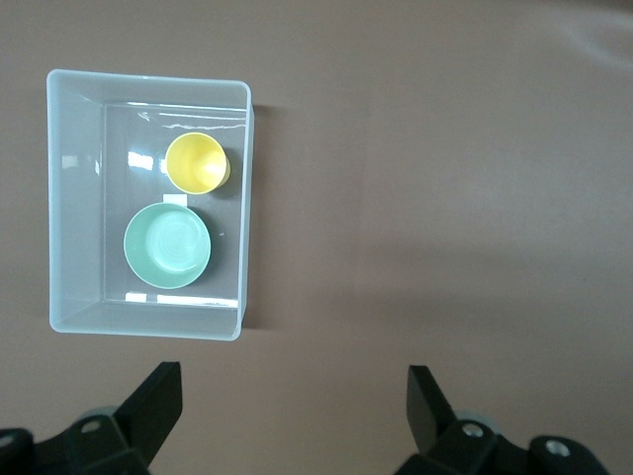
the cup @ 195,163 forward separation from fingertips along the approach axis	37.7 cm.
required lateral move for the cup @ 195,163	Left.
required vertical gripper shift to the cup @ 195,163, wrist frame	Up by 13.7 cm.
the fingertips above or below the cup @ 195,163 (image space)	Below.
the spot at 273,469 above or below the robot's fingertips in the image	Below.
